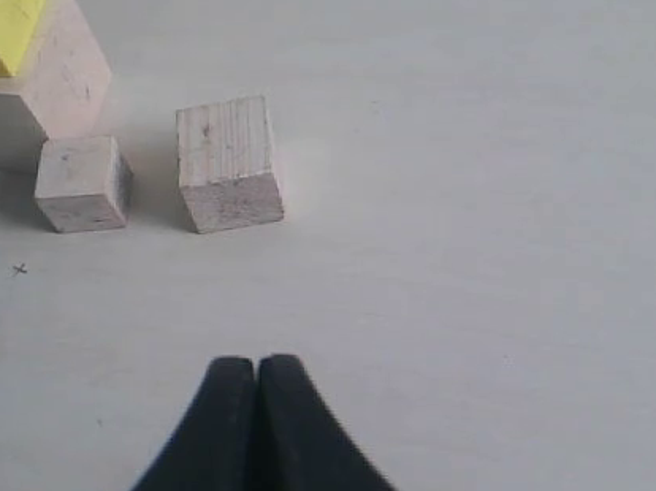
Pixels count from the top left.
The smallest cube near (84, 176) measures 0.053 metres across.
